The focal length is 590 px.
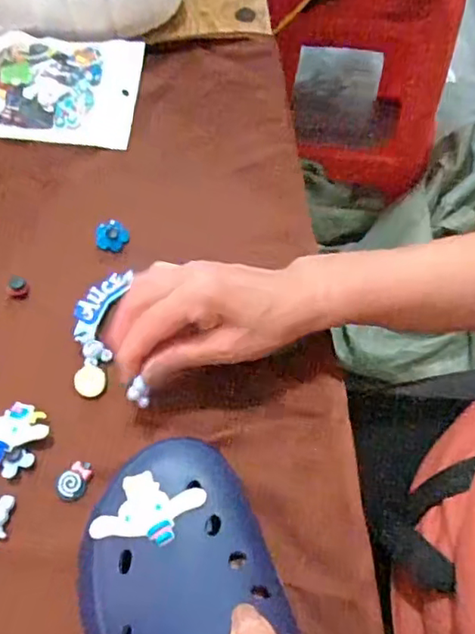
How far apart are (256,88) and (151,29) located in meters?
0.130

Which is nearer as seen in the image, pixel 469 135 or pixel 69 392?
pixel 69 392

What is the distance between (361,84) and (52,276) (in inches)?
48.35

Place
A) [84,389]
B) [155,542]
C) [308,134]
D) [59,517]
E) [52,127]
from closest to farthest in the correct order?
1. [155,542]
2. [59,517]
3. [84,389]
4. [52,127]
5. [308,134]

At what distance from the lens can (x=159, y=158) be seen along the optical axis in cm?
50.4

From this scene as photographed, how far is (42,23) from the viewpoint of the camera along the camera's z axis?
548mm

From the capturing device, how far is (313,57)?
1406mm

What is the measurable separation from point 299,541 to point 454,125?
4.275 ft

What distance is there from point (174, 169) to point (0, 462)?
26.7 cm

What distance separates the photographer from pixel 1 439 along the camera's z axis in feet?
1.253

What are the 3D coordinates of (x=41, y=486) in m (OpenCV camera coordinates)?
(-0.125, 0.107, 0.375)

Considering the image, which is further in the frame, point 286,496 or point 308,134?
point 308,134

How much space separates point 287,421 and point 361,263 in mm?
117

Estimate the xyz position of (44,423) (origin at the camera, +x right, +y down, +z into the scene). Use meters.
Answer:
(-0.128, 0.070, 0.391)

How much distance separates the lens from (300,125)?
5.197 feet

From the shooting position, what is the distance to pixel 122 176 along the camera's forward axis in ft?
1.628

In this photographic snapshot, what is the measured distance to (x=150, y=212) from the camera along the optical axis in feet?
1.607

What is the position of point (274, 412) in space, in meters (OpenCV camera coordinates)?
(0.025, 0.065, 0.398)

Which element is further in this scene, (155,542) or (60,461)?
(60,461)

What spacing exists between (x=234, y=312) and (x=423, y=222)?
81.1cm

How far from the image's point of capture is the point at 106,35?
56.9 centimetres

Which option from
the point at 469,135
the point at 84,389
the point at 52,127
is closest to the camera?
the point at 84,389

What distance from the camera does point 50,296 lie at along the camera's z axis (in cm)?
44.2
